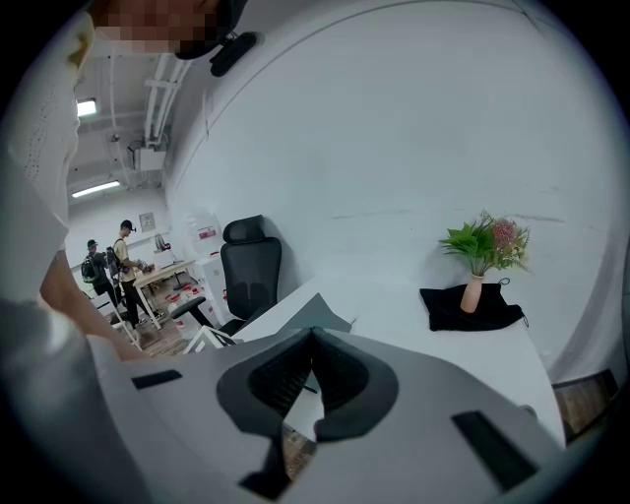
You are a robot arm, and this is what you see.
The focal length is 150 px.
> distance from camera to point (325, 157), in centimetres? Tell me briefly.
56.7 cm, roughly.
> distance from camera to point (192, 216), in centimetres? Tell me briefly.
111.2 cm, roughly.
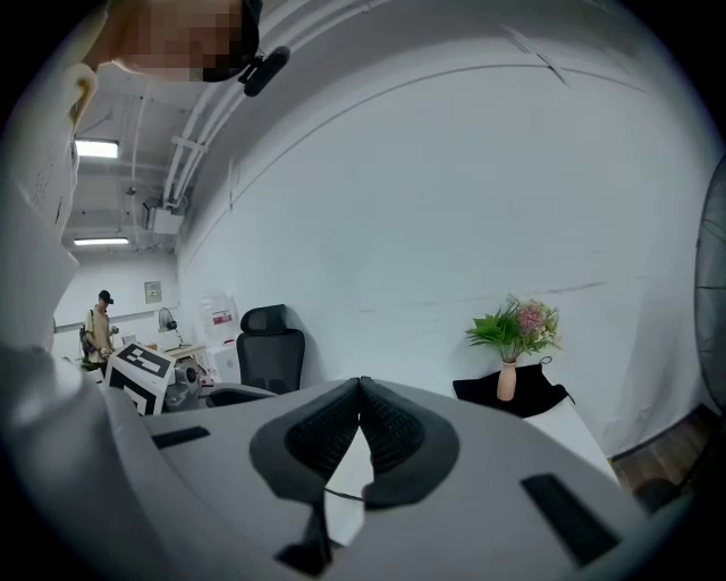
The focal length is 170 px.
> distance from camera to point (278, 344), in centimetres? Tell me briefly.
85.8 cm, roughly.
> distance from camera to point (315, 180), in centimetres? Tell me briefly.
77.5 cm, roughly.
